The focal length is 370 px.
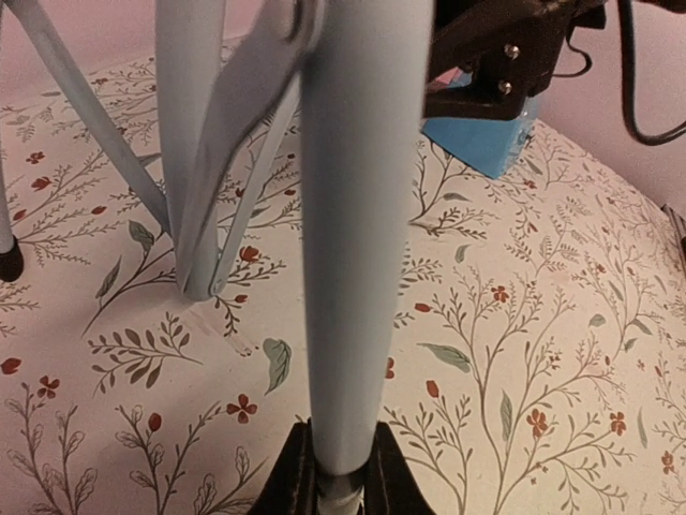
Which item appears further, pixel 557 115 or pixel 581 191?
pixel 557 115

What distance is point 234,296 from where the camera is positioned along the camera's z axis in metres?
0.180

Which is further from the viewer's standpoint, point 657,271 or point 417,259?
point 657,271

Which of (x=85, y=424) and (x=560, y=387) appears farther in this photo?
(x=560, y=387)

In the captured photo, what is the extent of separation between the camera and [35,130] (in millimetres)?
234

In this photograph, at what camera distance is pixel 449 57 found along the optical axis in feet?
0.389

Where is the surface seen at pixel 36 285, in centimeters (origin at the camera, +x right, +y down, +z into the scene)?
(-16.4, 1.8, 15.1)

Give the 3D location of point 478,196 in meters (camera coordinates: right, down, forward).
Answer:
(0.119, -0.048, 0.297)

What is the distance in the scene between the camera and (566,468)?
0.148m

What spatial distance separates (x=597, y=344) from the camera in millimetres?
213

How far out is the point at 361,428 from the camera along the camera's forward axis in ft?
0.201

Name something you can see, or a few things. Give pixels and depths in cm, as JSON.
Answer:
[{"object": "tripod leg", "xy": [354, 269], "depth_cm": 4.1}, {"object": "tube", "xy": [341, 472], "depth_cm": 7.2}]

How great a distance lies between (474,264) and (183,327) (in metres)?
0.185

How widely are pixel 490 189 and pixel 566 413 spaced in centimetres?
20.7

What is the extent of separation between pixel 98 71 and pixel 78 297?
0.324 metres

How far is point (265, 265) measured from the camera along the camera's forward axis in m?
0.199

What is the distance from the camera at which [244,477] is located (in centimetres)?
12.4

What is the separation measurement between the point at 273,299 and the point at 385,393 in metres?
0.073
